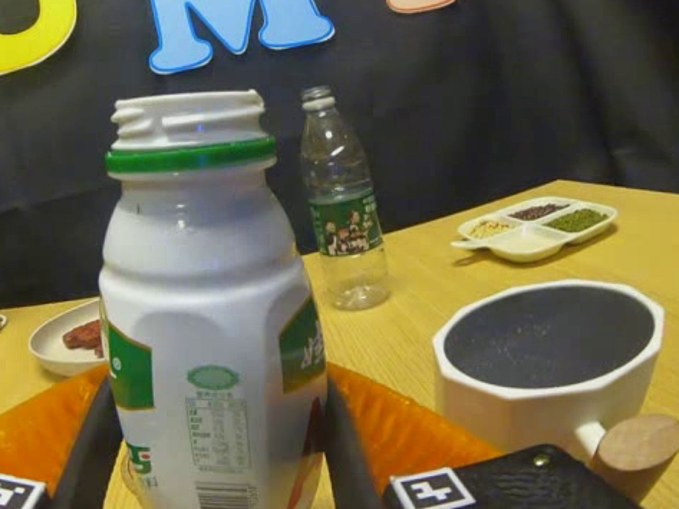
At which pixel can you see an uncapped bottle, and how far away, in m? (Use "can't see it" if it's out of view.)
(210, 337), 0.09 metres
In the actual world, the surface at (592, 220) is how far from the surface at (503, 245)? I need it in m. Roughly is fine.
Around 0.12 metres.
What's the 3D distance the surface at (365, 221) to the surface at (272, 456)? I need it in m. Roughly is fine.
That's roughly 0.32 metres.
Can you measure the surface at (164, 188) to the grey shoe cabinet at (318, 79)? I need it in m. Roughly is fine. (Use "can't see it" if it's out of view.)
can't see it
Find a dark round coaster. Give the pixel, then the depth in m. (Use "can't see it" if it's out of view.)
can't see it
